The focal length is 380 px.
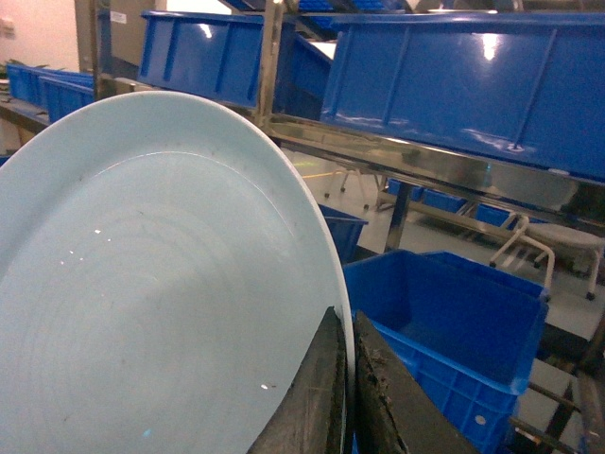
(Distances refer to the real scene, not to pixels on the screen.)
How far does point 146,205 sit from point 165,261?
0.024 metres

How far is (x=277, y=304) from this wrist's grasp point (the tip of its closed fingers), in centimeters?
2.2

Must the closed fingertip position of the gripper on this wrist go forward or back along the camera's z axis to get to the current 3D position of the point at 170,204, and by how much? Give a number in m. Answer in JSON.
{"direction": "forward", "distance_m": 0.036}

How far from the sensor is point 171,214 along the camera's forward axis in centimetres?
13.6

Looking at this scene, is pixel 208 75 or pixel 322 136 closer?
pixel 322 136

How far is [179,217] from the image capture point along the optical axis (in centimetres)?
13.5

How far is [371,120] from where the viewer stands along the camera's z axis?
644 mm

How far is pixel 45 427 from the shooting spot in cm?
12.7

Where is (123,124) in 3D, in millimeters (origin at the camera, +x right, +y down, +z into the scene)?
(-67, -40, 136)

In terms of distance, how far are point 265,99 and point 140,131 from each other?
1.998 ft

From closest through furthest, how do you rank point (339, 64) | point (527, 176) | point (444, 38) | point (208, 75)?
point (527, 176), point (444, 38), point (339, 64), point (208, 75)

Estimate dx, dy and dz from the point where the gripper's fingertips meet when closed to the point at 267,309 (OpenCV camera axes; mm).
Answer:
(-21, 0, 14)

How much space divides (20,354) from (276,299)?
102 mm

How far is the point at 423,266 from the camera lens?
35.92 inches

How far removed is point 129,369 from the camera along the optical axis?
0.416ft

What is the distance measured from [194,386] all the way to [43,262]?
8.2cm

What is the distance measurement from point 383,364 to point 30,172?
0.484 feet

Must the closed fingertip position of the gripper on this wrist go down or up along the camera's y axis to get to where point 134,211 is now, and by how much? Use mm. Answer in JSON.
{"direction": "up", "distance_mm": 31}

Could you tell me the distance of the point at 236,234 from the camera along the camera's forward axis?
0.123 metres

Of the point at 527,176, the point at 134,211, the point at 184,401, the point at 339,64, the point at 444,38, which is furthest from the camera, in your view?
the point at 339,64

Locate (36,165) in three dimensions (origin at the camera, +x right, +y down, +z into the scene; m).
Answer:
(-0.103, -0.026, 0.144)

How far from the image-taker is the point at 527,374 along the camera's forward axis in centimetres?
47.2

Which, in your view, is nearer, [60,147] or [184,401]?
[184,401]

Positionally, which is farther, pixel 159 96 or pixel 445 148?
pixel 445 148

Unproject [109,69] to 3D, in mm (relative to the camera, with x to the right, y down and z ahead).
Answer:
(-565, -468, 1071)

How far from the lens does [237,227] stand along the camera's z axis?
123 millimetres

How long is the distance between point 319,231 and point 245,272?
0.124ft
